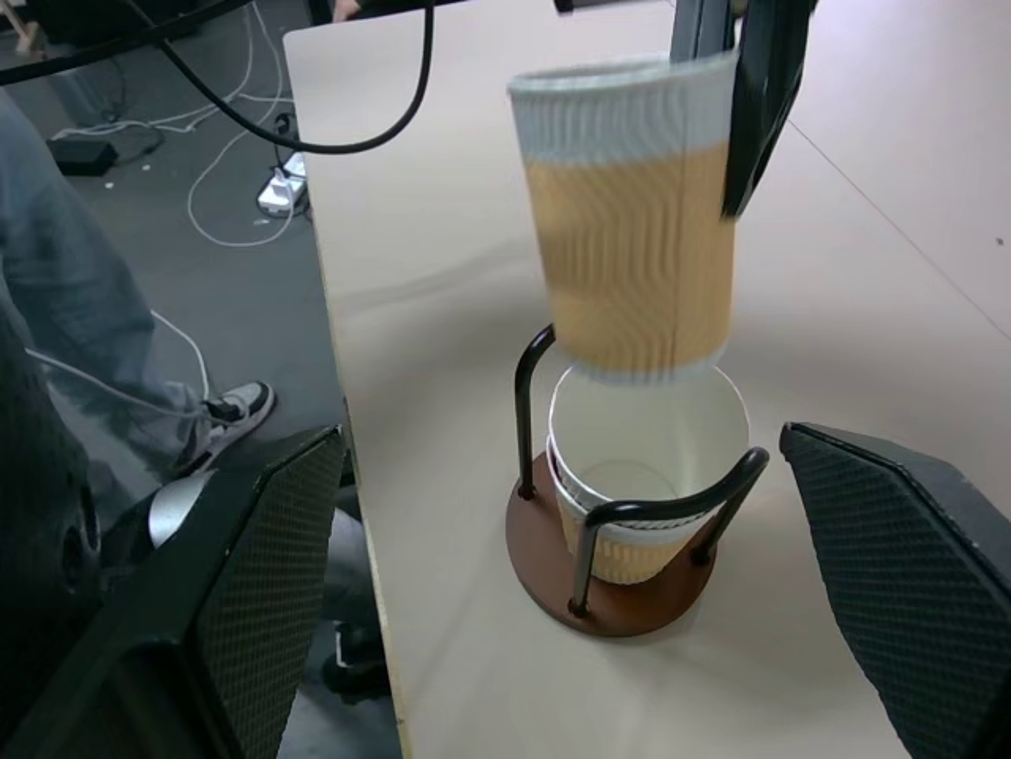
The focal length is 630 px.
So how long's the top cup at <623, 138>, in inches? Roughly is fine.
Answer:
4 in
